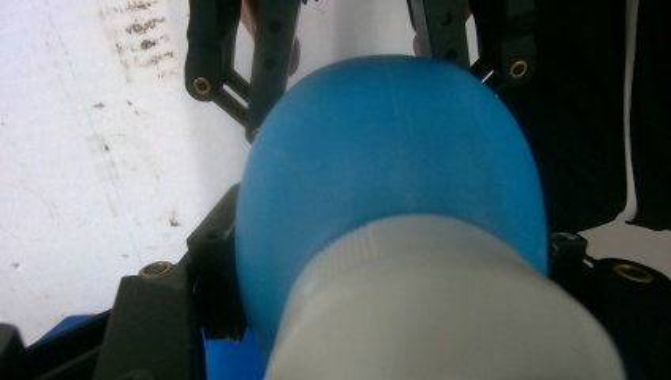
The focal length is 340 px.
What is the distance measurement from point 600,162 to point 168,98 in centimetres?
38.7

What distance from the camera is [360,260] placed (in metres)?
0.060

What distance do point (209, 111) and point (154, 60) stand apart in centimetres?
5.0

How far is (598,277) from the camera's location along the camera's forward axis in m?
0.078

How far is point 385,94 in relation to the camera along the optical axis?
8.0 cm

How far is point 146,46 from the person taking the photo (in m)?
0.238

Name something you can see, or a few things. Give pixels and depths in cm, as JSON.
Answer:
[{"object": "white cap", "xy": [435, 315], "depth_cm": 5.0}]

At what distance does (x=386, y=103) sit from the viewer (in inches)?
3.11

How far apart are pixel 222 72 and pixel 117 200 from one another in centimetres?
22.9

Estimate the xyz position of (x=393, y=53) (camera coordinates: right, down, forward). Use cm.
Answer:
(3.9, -9.4, 23.5)

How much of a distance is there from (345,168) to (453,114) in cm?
2.8

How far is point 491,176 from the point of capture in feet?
0.251

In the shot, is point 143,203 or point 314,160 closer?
point 314,160

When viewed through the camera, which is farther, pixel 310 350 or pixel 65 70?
pixel 65 70

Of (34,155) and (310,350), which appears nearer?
(310,350)

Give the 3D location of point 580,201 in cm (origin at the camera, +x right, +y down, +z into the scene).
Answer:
(25.1, 1.2, 35.0)

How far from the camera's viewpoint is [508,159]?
0.080m

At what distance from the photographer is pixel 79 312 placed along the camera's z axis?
1.037ft
